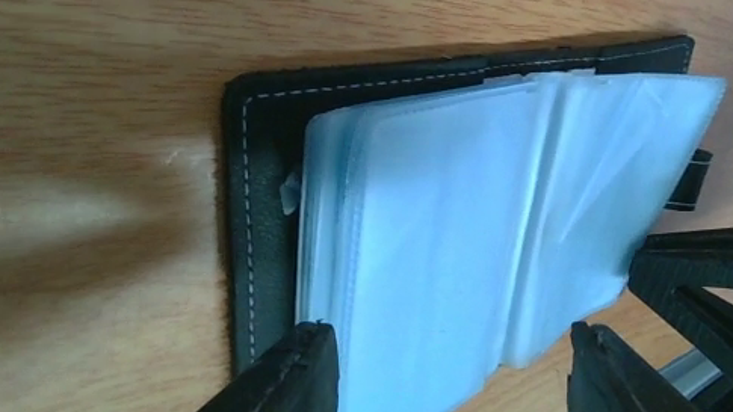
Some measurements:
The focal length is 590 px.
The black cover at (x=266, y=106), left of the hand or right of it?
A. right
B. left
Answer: B
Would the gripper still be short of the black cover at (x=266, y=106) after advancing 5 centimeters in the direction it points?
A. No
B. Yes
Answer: A
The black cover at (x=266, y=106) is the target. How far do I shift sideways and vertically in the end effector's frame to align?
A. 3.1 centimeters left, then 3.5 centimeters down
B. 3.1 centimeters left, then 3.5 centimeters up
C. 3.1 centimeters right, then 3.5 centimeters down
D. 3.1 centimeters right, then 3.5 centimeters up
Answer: B
